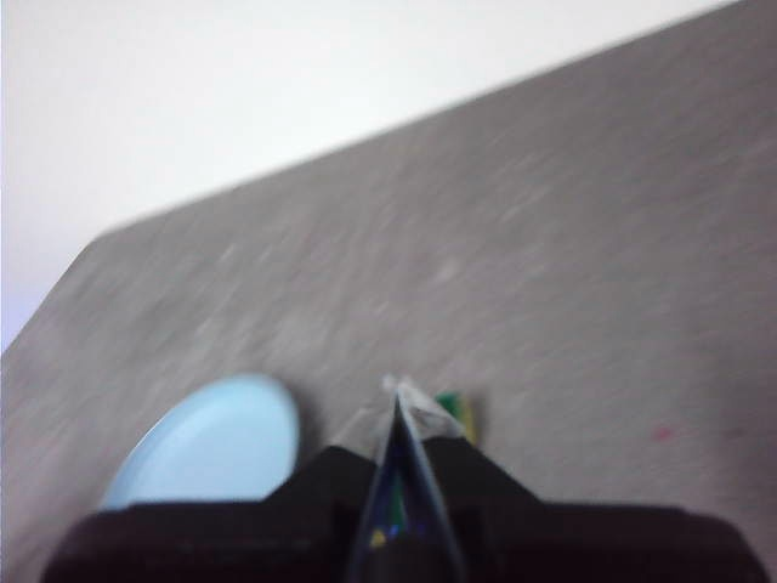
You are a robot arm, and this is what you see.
| finger alignment to the plate at pixel (215, 443) | 167 millimetres to the left / 243 millimetres down |
| the plate at pixel (215, 443) approach depth from fingertips | 305 millimetres |
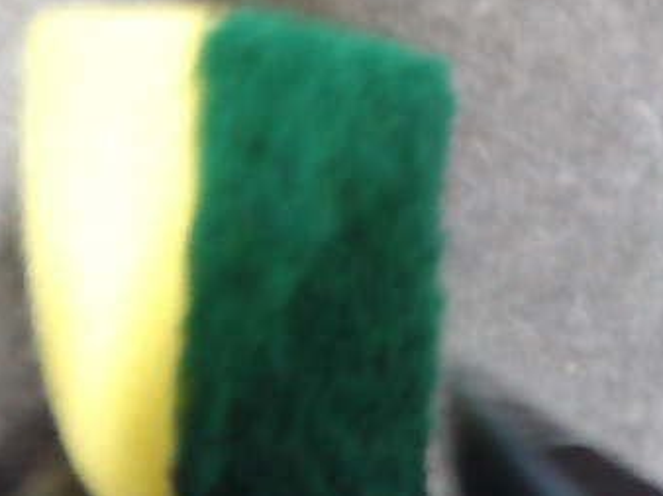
| finger alignment to the cloth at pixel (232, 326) | 6 millimetres to the left / 26 millimetres up |
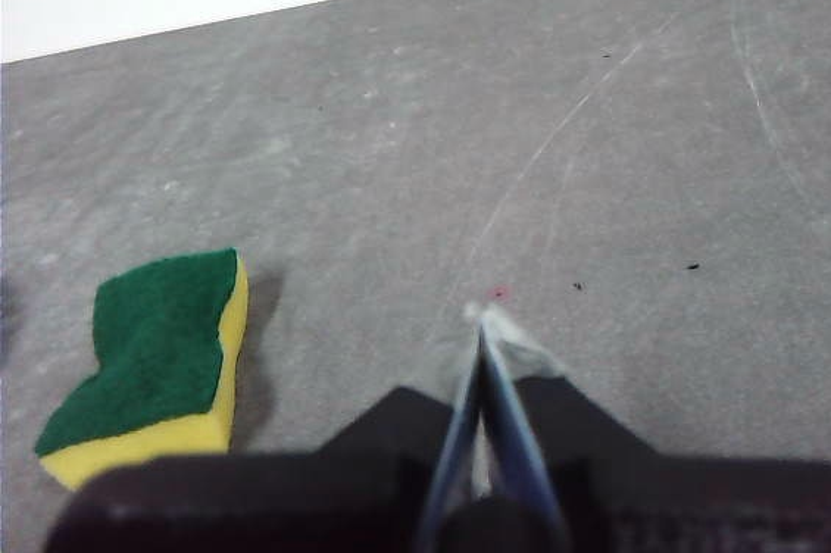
| finger alignment to the sponge at pixel (153, 362) | 131 millimetres to the left / 86 millimetres down |
